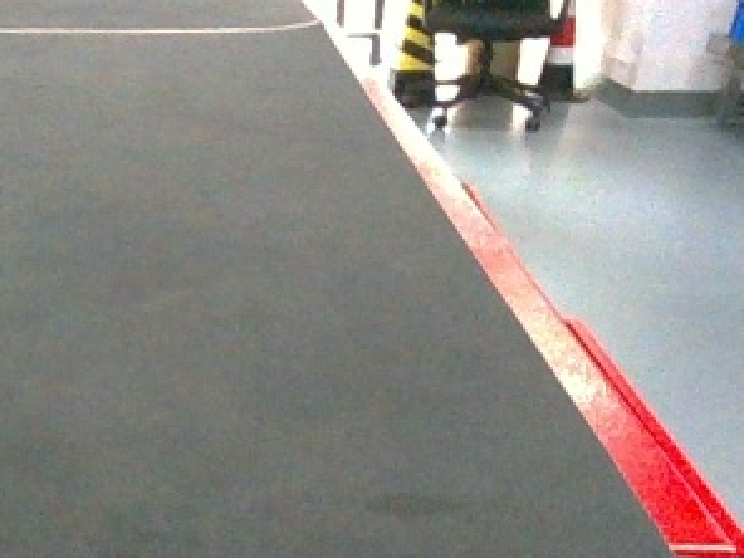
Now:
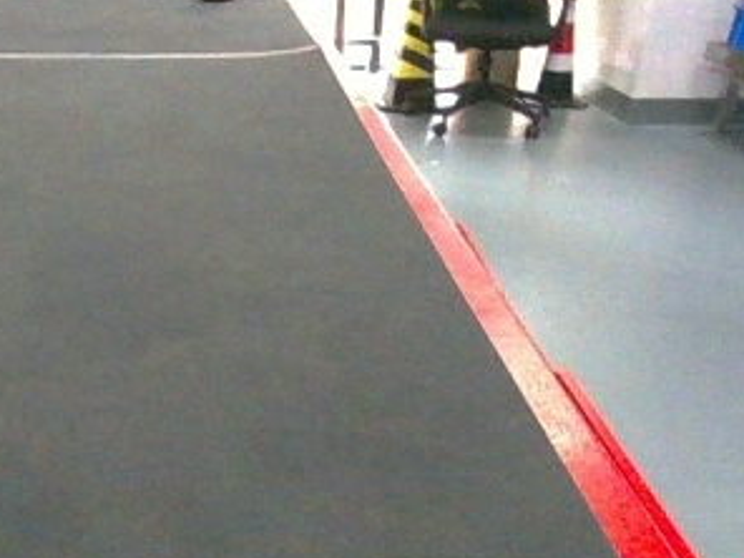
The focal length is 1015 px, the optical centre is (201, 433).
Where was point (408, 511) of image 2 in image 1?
[416, 451]
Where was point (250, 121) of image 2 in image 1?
[251, 90]
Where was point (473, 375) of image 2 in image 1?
[481, 325]
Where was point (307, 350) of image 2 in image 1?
[311, 301]
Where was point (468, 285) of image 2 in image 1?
[474, 239]
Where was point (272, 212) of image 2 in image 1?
[274, 173]
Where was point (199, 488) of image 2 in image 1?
[201, 429]
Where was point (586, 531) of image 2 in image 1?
[601, 470]
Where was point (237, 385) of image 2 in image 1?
[239, 333]
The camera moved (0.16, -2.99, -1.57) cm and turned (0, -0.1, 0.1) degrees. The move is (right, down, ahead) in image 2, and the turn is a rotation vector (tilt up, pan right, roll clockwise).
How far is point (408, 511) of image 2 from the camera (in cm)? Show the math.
Match in image 1: (416, 451)
Lens distortion: small
With the camera's turn undone = (416, 451) rotated by (0, 0.1, -0.1) degrees = (418, 451)
Disparity in y = 451 − 511 = -60 px
Pixels from centre = 451 − 433 = 18 px
Depth = (focal length × move down − pixels from centre × move ahead) / disparity = (1015 × (-2.99) − 18 × (-1.57)) / (-60) = (-3034.85 − (-28.26)) / (-60) = -3006.59 / (-60) = 50.1 cm
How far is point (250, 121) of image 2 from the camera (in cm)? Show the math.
Match in image 1: (251, 90)
Lens distortion: small
With the camera's turn undone = (251, 90) rotated by (0, 0.1, -0.1) degrees = (252, 90)
Disparity in y = 90 − 121 = -31 px
Pixels from centre = 90 − 433 = -343 px
Depth = (focal length × move down − pixels from centre × move ahead) / disparity = (1015 × (-2.99) − (-343) × (-1.57)) / (-31) = (-3034.85 − 538.51) / (-31) = -3573.36 / (-31) = 115.3 cm
